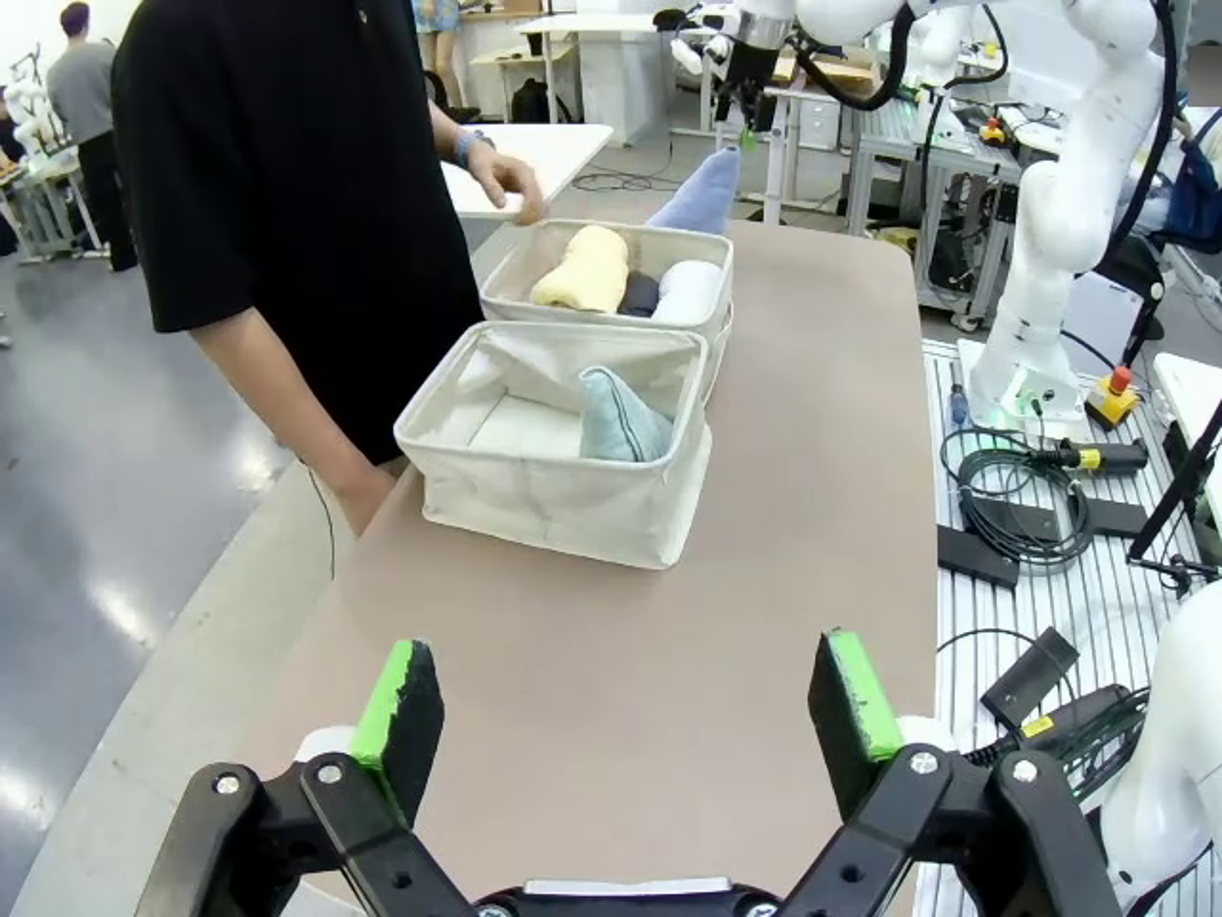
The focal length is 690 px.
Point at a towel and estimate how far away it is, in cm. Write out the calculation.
Location: (621, 428)
Edges: (625, 383), (625, 461)
Apparent span = 461 - 383 = 78 px
Actual span ~ 6.8 cm
Distance from the camera = focal length * actual span / apparent span = 690 * 6.8 / 78 = 60.2 cm
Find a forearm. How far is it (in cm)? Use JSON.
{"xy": [249, 352], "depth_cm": 67.7}
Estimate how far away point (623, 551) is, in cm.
66.5
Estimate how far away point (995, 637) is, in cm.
74.4
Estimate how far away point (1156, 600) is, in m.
0.743
